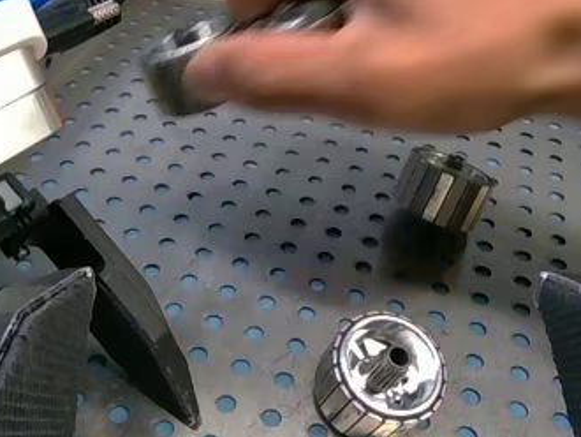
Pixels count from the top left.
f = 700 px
Question: What's the camera depth reading for the roller?
A. 5.5 centimetres
B. 2.8 centimetres
C. 20.3 centimetres
D. 10.6 centimetres
Answer: C

Question: Grasp planning: width of the roller?
A. 14.1 centimetres
B. 4.2 centimetres
C. 9.4 centimetres
D. 6.2 centimetres
Answer: B

